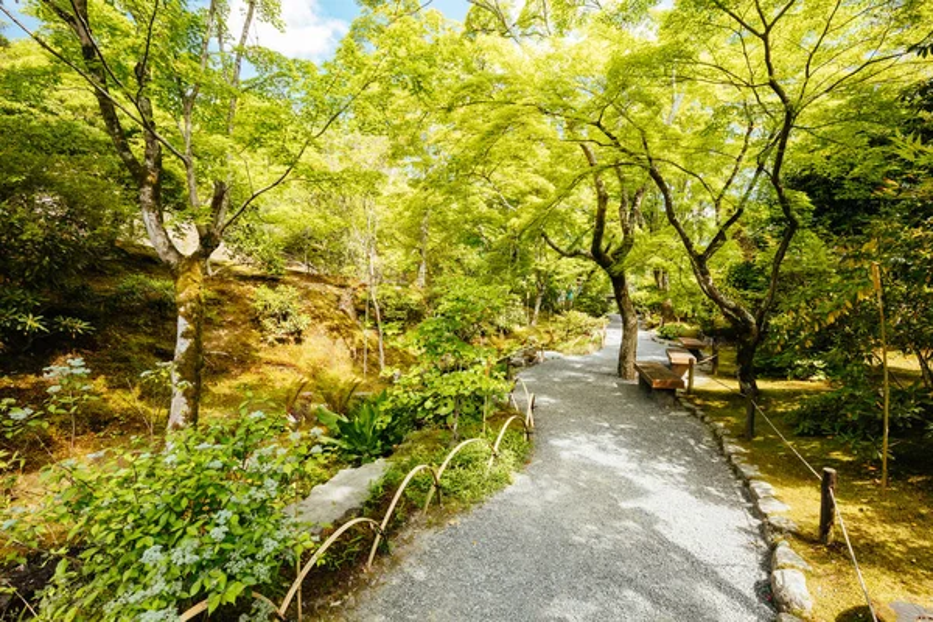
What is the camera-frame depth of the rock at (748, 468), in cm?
467.4
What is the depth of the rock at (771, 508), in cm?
388.7
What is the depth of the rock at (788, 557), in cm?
312.4
